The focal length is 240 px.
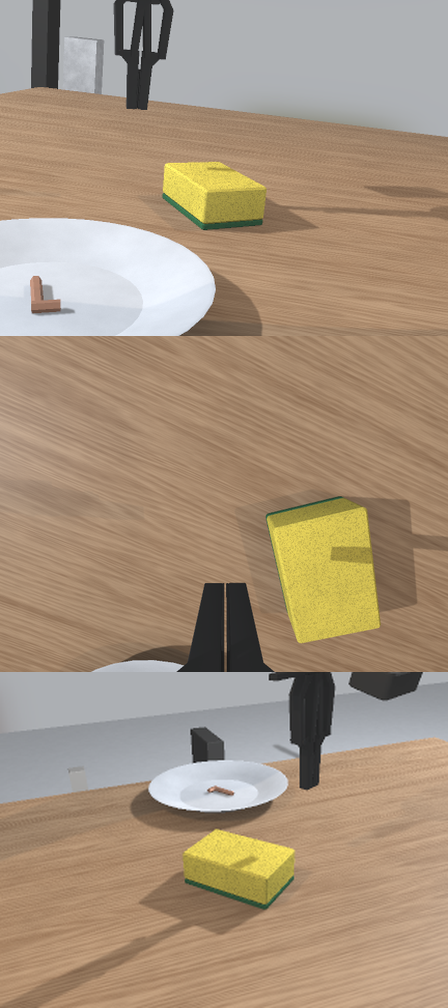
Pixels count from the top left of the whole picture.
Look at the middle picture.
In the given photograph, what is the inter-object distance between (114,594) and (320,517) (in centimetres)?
20.6

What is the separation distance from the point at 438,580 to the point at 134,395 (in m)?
0.32

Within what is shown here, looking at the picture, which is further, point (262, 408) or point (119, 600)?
point (119, 600)

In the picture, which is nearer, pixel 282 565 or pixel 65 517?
pixel 282 565

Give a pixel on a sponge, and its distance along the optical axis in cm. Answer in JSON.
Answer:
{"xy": [325, 567], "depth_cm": 18.8}

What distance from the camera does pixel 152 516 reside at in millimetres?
222

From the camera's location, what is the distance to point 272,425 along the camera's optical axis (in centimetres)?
20.2

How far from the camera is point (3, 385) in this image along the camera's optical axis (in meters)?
0.20

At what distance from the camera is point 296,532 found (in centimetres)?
18.1

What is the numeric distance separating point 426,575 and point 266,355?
24.7 centimetres

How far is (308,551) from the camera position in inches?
7.28

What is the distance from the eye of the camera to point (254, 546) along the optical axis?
22.8 cm

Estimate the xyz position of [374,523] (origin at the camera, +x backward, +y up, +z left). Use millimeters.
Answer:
(-222, -18, -136)

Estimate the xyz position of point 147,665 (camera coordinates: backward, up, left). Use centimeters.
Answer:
(-23.9, -15.8, 7.5)

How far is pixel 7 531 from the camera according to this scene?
228 mm

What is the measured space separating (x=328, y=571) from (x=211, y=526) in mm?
104

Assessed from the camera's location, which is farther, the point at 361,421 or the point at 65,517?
the point at 65,517

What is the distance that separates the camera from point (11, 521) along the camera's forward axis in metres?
0.23
